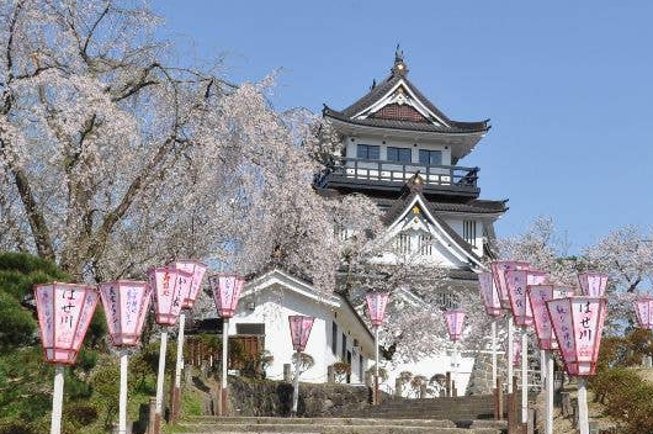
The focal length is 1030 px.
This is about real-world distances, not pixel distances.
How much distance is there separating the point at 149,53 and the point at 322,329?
36.0 ft

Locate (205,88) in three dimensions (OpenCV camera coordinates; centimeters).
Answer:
(-245, -261, 2103)

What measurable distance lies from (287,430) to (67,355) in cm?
547

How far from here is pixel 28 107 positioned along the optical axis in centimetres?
1934

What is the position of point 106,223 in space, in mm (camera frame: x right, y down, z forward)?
(-4076, 126, 19380)

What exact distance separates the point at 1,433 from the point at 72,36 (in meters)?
9.66

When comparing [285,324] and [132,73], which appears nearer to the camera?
[132,73]

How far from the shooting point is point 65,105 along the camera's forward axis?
19264 mm

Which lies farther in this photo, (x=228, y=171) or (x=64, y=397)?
(x=228, y=171)

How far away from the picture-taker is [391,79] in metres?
51.0

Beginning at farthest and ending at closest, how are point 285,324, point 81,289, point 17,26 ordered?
point 285,324, point 17,26, point 81,289

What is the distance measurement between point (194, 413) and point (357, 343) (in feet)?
56.7

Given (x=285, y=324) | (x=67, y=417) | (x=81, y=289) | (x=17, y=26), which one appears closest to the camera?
(x=81, y=289)

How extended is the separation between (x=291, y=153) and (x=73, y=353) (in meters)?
10.6

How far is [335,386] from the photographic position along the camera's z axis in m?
28.6

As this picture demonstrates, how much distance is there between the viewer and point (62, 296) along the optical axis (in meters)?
12.0

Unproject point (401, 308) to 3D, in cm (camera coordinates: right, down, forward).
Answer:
(273, 335, 3759)

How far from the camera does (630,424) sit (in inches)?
585

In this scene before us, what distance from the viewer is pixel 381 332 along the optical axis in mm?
37032

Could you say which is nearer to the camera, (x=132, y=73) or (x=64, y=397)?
(x=64, y=397)

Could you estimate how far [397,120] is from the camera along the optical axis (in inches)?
1960

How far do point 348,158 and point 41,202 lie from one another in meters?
29.6

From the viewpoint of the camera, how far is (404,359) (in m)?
37.7
